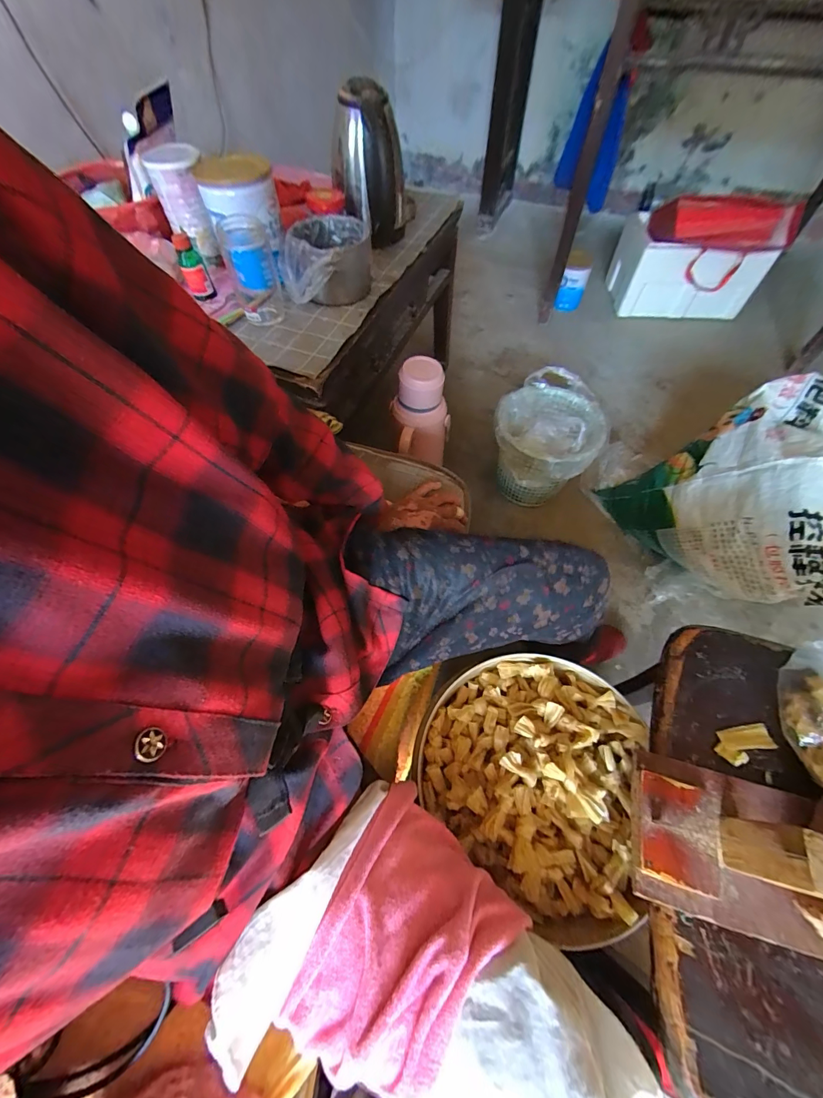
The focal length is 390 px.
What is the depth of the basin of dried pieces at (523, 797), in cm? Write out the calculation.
Edges: (545, 654), (547, 941)
Physical size ≈ 35.4 cm
Size in pixels = √((547 - 545)² + (941 - 654)²) = 287 px
Depth = focal length × physical size / size in pixels = 390 × 35.4 / 287 = 48.1 cm
